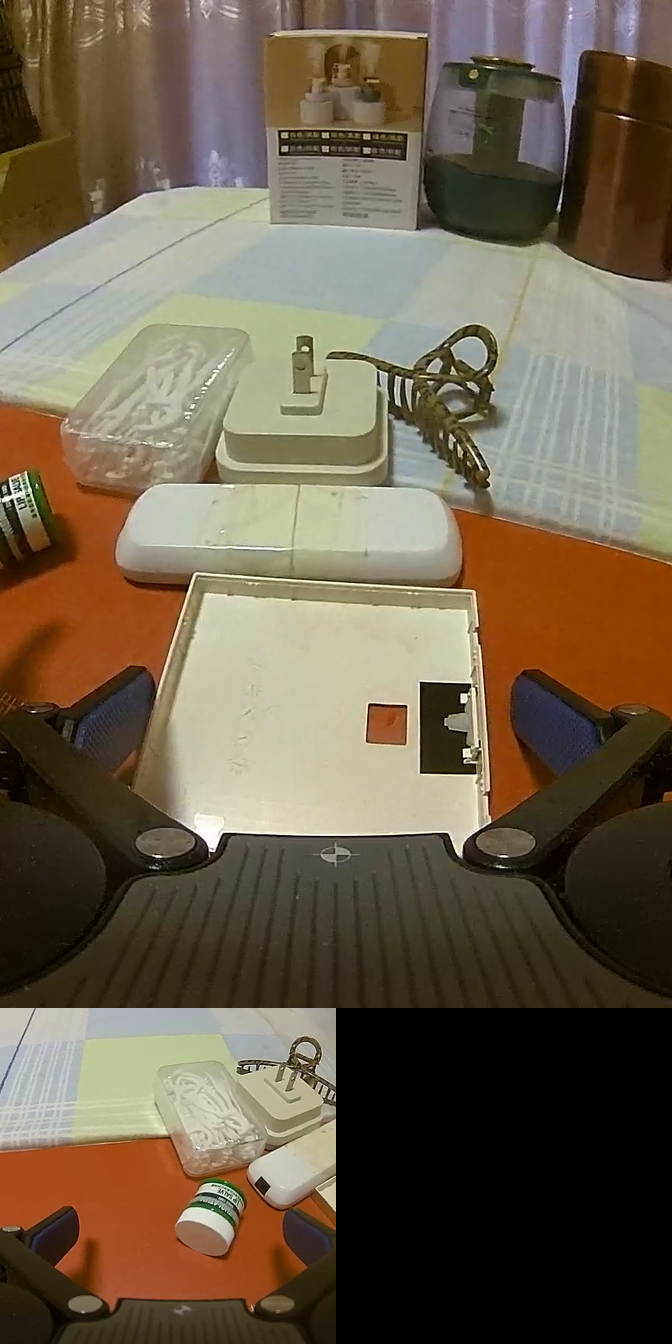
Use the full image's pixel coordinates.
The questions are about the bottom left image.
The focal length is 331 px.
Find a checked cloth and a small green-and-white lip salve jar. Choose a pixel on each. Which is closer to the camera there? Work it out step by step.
Checked cloth: at (103, 1026), depth ≈ 33.9 cm
Small green-and-white lip salve jar: at (213, 1221), depth ≈ 16.0 cm
Depths: 16.0 < 33.9
Closer to the camera: small green-and-white lip salve jar
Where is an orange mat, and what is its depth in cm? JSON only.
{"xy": [14, 1194], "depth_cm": 19.0}
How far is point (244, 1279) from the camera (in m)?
0.166
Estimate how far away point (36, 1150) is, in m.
0.219
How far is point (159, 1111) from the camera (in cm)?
25.3
